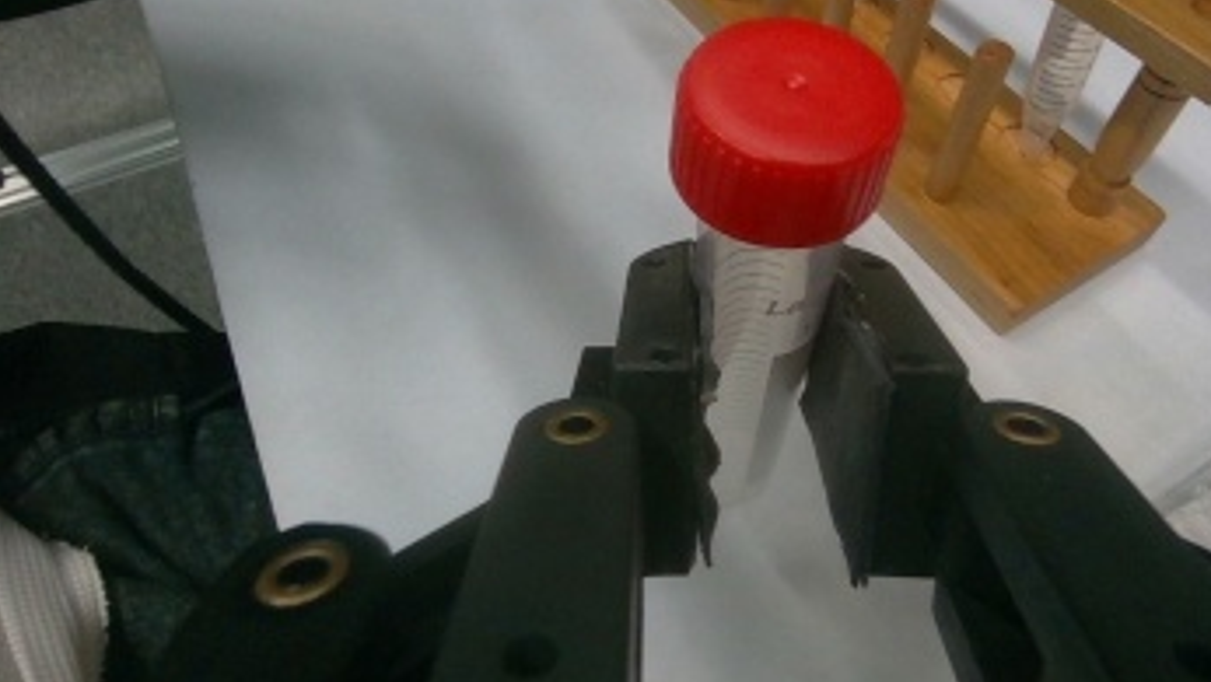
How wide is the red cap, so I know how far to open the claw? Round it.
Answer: 2 centimeters.
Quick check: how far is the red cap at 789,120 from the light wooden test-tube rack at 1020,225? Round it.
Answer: 19 centimeters.
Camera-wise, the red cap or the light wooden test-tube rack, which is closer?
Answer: The red cap.
